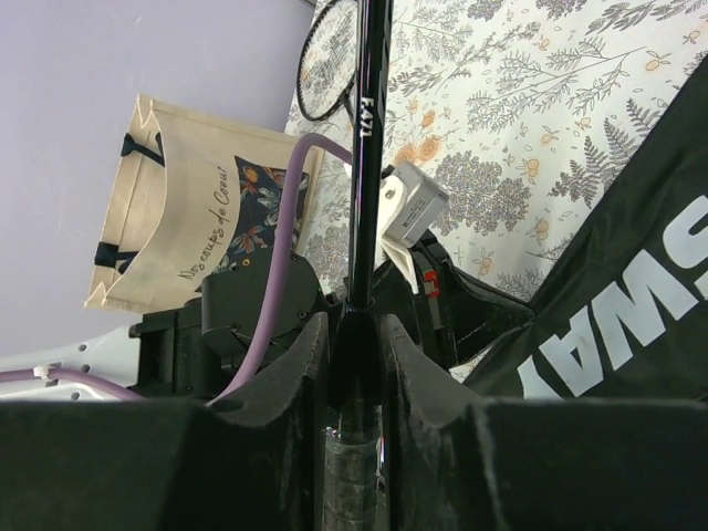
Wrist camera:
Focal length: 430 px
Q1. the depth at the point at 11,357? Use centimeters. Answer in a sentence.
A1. From the lens, the point at 11,357 is about 30.1 centimeters away.

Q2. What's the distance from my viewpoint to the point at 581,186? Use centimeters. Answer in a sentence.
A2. From the viewpoint of this photo, the point at 581,186 is 34.5 centimeters away.

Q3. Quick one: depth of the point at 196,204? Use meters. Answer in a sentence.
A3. The range from the camera to the point at 196,204 is 0.518 meters.

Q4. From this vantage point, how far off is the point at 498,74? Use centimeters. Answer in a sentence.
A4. From the lens, the point at 498,74 is about 43.5 centimeters away.

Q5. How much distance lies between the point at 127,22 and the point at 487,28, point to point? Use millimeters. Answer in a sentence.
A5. The point at 127,22 and the point at 487,28 are 583 millimeters apart.

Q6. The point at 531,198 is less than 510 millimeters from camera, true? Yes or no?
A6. Yes

